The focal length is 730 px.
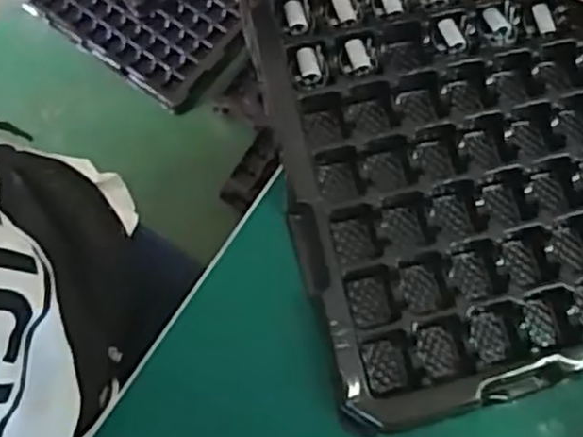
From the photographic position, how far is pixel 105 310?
19.46 inches

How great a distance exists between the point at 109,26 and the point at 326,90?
947 millimetres

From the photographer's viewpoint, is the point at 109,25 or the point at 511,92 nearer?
the point at 511,92

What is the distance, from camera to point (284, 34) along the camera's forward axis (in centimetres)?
47.1

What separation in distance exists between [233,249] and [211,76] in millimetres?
824

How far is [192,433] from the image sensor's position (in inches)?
17.52

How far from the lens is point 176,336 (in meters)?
0.458

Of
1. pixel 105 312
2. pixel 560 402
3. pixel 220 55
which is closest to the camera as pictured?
pixel 560 402

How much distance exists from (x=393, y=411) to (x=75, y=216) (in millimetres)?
247

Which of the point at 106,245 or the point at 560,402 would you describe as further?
the point at 106,245

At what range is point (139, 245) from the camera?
56.0 centimetres

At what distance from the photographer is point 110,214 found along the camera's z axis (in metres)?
0.542

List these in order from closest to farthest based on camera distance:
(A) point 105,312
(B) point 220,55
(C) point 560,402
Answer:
1. (C) point 560,402
2. (A) point 105,312
3. (B) point 220,55

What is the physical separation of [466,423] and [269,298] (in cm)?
13.7

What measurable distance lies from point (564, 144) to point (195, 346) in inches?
10.23

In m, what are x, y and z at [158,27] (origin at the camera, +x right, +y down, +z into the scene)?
(-0.238, -0.347, 1.303)

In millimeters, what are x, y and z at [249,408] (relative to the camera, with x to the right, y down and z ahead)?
(-23, 108, 447)

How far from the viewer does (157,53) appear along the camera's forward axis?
128.7cm

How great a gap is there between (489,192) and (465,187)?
2.7 cm

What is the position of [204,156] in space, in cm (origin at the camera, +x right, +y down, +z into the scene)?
(-14.9, -11.2, 127.9)

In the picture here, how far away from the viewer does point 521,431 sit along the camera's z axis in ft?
1.418

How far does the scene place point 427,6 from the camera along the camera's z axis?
47.5 centimetres

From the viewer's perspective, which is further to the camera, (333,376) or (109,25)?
(109,25)
